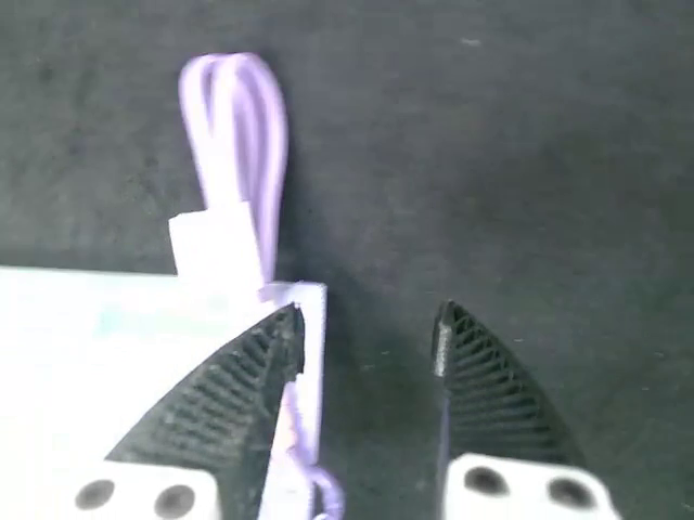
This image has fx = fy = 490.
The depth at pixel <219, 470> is 0.082m.
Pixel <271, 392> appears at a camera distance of 0.107m.
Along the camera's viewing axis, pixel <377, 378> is 0.201m out.
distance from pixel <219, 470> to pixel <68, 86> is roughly 0.152m
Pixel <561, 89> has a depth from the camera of 0.167m.
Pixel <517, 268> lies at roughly 0.187m from the camera.
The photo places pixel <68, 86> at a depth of 0.173m.
